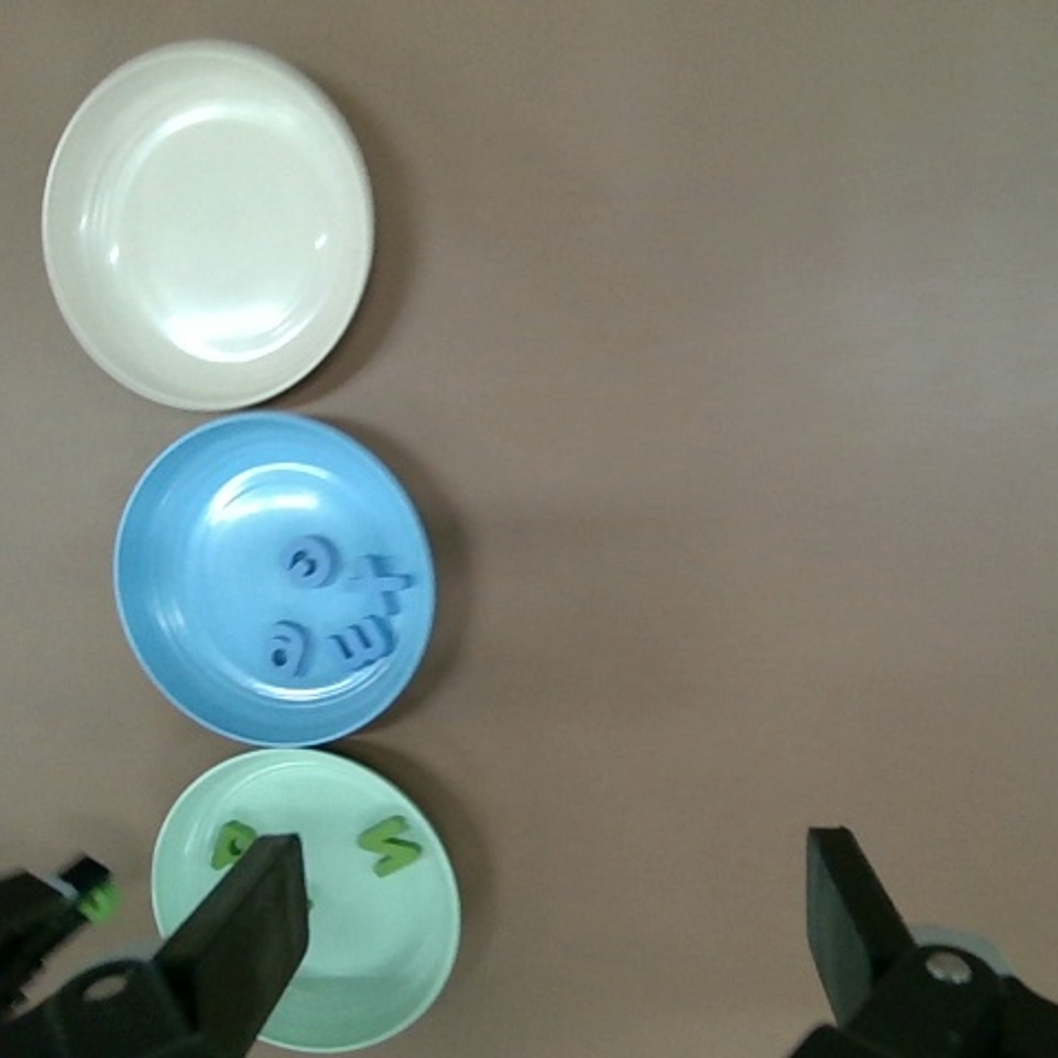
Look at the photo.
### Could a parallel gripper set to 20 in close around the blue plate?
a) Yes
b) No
a

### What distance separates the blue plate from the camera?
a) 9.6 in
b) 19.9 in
b

